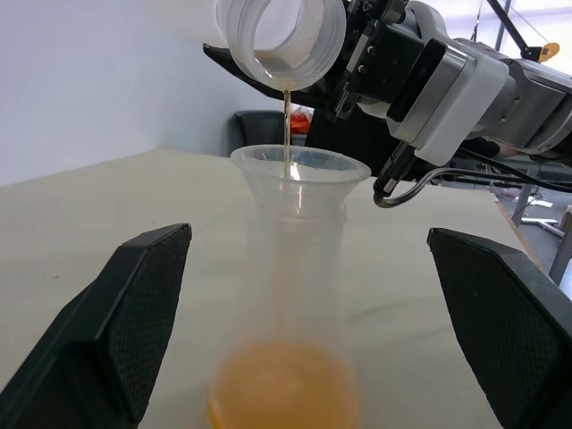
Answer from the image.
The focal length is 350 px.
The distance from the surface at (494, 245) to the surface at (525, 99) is 0.179 m.
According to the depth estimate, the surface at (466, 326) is 0.080 m from the camera.
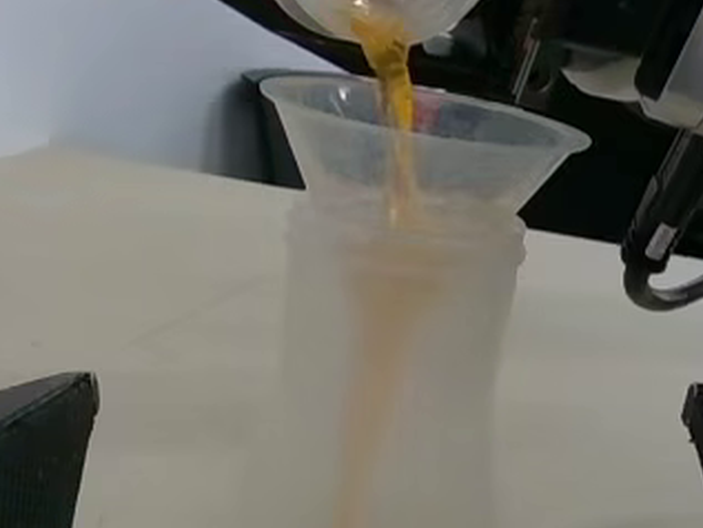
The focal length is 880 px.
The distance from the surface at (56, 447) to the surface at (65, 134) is 0.799 m.
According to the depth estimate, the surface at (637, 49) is 0.182 m from the camera.
